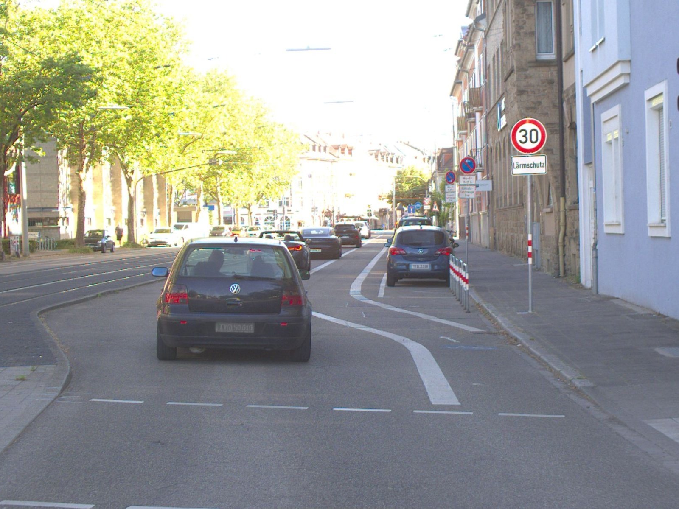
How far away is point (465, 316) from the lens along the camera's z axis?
2504cm

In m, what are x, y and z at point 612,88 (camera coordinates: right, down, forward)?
(5.06, -3.06, 26.90)

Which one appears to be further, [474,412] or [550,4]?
[550,4]

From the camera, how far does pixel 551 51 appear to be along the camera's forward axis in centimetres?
3658

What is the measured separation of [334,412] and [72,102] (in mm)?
59029

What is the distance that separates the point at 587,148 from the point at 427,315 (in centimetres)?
1176

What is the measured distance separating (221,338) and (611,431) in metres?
5.02

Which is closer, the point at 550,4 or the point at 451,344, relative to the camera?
the point at 451,344

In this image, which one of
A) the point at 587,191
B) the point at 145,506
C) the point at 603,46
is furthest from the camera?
the point at 587,191

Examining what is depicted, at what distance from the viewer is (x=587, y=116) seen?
3410cm

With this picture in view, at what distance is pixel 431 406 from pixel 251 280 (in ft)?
10.8

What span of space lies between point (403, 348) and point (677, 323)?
15.2 feet

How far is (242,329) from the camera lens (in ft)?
49.4

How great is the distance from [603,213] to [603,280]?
1422mm

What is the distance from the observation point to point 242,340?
15.1 metres

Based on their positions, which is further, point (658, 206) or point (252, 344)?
point (658, 206)

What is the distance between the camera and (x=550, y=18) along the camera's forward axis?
3663 cm

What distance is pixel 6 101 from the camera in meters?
65.0

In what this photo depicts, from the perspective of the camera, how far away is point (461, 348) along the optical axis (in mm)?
18622

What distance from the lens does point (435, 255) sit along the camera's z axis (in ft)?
117

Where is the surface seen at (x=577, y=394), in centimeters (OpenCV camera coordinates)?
(227, 133, 1388)

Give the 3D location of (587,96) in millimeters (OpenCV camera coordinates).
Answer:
(5803, -3672, 33967)

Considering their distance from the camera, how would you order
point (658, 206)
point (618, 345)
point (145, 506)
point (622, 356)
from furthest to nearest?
point (658, 206) > point (618, 345) > point (622, 356) > point (145, 506)
